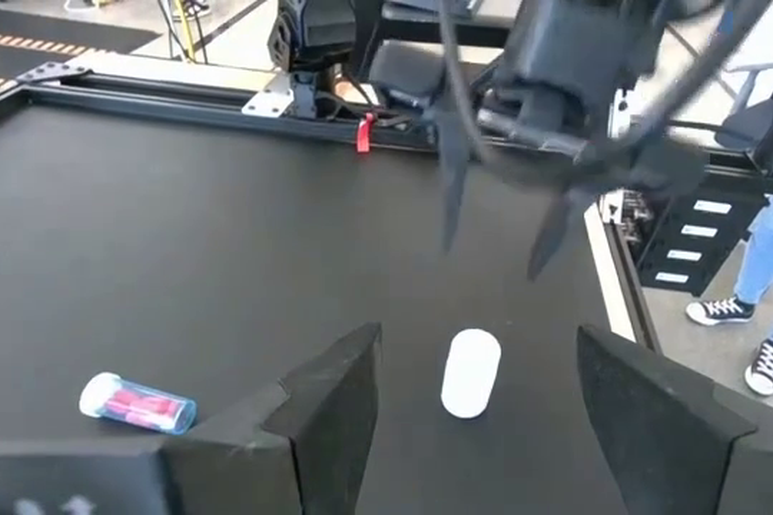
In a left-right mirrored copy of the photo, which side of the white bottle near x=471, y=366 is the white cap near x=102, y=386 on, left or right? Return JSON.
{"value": "right"}
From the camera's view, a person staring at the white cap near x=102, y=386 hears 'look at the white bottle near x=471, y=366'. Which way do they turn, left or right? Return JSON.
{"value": "right"}
